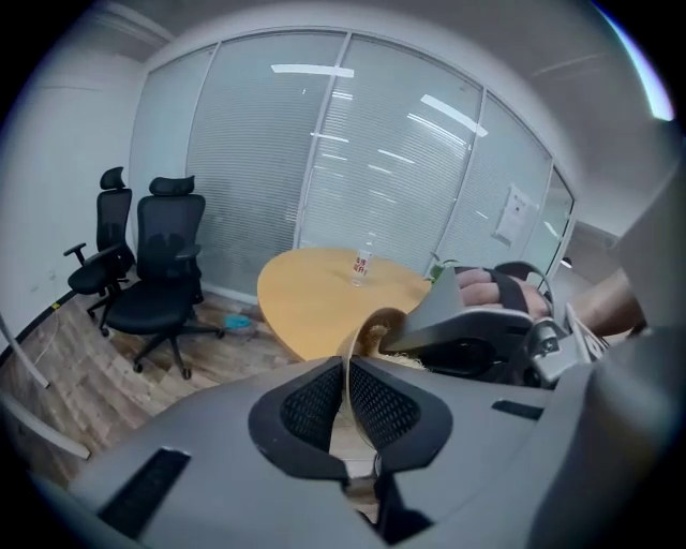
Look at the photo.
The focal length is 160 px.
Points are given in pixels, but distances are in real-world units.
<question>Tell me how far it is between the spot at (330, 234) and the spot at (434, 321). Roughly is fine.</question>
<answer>It comes to 1121 mm.</answer>
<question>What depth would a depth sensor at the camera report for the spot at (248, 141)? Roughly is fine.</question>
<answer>It's about 851 mm away.</answer>
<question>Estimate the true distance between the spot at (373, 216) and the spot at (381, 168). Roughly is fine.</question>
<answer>About 327 mm, straight-line.</answer>
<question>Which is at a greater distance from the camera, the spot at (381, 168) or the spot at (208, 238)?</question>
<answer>Looks like the spot at (208, 238).</answer>
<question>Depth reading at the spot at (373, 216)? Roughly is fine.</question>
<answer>Looks like 1094 mm.</answer>
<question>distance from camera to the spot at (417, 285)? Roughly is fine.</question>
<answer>The spot at (417, 285) sits about 867 mm away.</answer>
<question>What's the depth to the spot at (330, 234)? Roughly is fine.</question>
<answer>The camera is 1155 mm from the spot at (330, 234).</answer>
